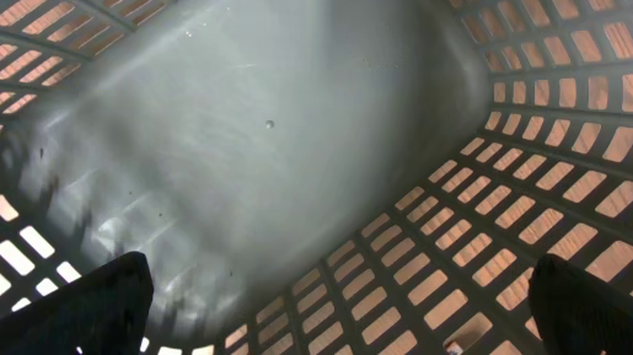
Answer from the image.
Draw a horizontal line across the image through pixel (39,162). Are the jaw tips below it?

yes

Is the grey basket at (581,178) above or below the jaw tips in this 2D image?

above

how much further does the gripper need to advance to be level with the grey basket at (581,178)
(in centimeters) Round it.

about 14 cm

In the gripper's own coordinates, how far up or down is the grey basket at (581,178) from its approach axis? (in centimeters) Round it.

6 cm down

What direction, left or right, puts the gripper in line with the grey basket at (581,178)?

right

